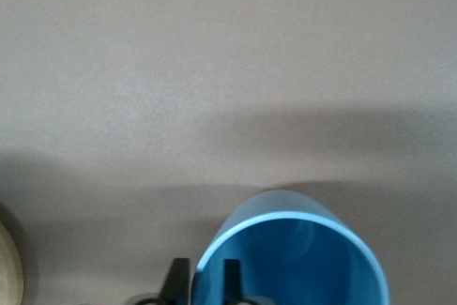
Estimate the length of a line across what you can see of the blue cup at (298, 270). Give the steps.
Real size ≈ 7.3 cm
Edges: (192, 283), (377, 262)
Size in the image = √((377 − 192)² + (283 − 262)²) = 186 px
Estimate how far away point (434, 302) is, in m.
0.242
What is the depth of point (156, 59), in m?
0.244
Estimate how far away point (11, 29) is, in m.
0.252
